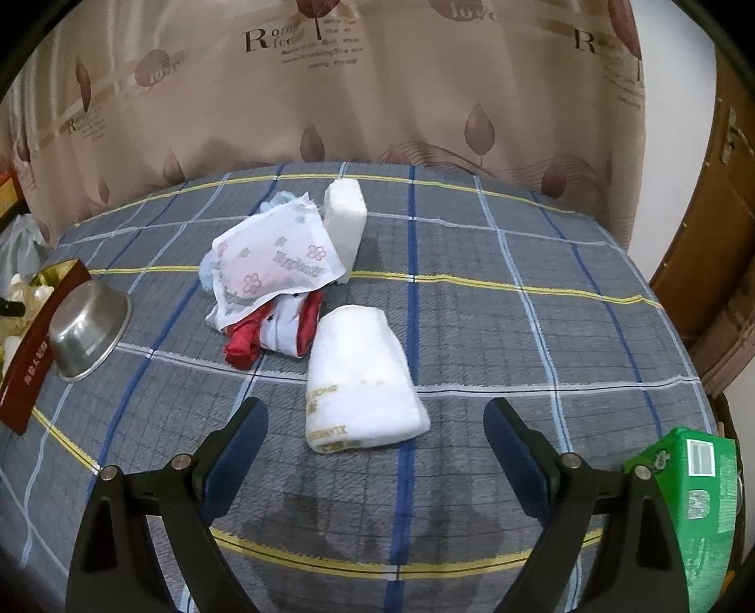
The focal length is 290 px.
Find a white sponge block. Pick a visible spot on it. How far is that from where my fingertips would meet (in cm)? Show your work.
Where the fingertips would meet: pixel (378, 400), depth ≈ 12.9 cm
White sponge block: pixel (344, 209), depth ≈ 19.3 cm
Ahead = object depth - fingertip depth = 19.3 - 12.9 = 6.4 cm
Right of the fingertips ≈ -2.3 cm
Down from the fingertips ≈ -11.4 cm
Straight-line distance = √(ahead² + right² + down²) = √(6.4² + (-2.3)² + (-11.4)²) = 13.3 cm
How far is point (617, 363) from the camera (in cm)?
18.2
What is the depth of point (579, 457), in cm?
6.5
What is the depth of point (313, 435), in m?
0.130
